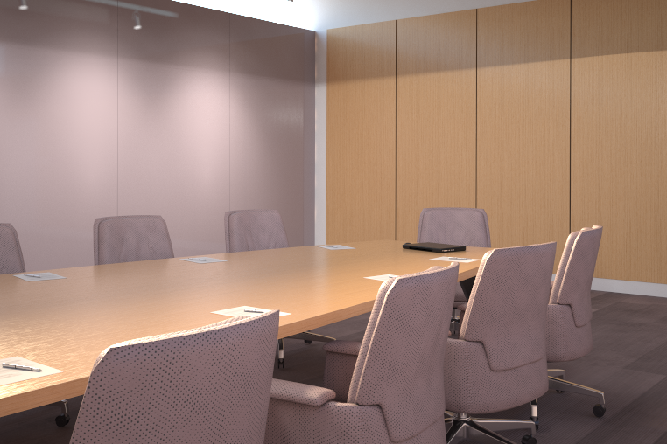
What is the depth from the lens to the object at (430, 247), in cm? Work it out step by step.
Opposite edges: (403, 244), (465, 250)
Real size across the line of sight: about 38.3 cm
Apparent size = sqrt((465 - 403)^2 + (250 - 244)^2) = 62 px
Focal length: about 780 px
Distance from the camera = focal length * real size / apparent size = 780 * 38.3 / 62 = 481.8 cm
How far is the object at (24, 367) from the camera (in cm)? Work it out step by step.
Opposite edges: (1, 365), (41, 369)
Real size across the line of sight: about 9.9 cm
Apparent size = sqrt((41 - 1)^2 + (369 - 365)^2) = 40 px
Distance from the camera = focal length * real size / apparent size = 780 * 9.9 / 40 = 193.1 cm
